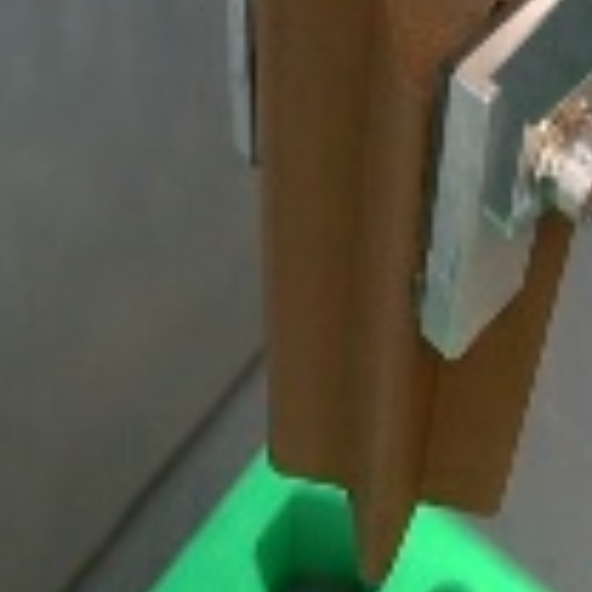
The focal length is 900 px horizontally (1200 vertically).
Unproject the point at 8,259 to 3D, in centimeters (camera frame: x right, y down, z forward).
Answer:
(-12.3, -1.1, 38.7)

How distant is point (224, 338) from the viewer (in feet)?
1.46

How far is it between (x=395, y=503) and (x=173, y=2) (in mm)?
309

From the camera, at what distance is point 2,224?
0.39 meters

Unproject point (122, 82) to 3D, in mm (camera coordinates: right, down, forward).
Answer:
(-81, -74, 426)

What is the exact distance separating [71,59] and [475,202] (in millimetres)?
319

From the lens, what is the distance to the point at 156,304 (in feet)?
1.39

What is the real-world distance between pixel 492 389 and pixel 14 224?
27.0 centimetres

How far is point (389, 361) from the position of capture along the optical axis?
162 mm

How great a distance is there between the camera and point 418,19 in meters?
0.13

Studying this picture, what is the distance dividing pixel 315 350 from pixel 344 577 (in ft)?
0.75

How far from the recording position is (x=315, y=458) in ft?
0.63

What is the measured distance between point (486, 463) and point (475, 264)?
0.06 m

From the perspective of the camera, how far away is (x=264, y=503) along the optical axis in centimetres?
35.6

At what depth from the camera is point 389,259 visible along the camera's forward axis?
14.8 centimetres

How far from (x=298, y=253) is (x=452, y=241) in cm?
4.0

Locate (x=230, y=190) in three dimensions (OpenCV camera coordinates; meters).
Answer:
(-0.033, -0.039, 0.455)

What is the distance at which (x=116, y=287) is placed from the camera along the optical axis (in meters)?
0.41
